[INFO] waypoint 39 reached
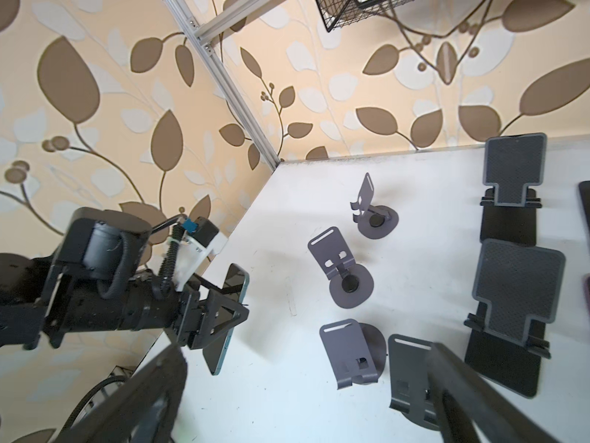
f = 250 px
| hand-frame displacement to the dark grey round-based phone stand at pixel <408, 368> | right 12 centimetres; down 18 centimetres; forward 11 centimetres |
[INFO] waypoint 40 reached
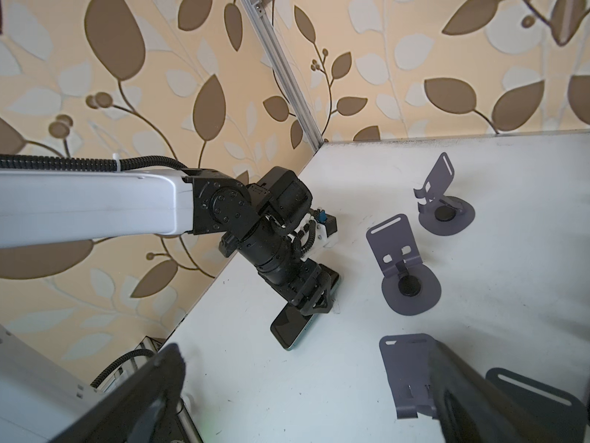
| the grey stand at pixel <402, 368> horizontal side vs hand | right |
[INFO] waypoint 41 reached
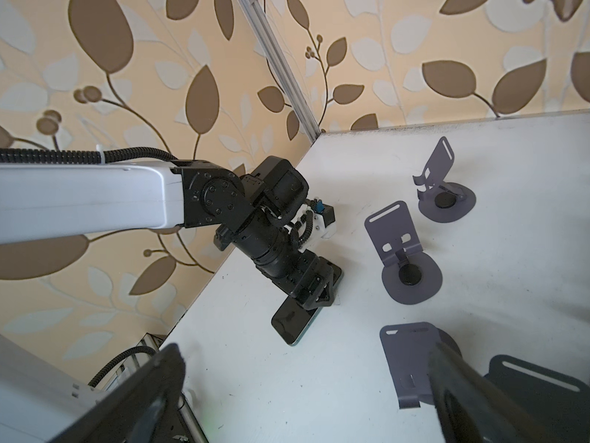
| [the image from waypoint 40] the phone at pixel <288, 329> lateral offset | left 3 centimetres |
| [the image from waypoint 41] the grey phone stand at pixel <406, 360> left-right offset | right 11 centimetres |
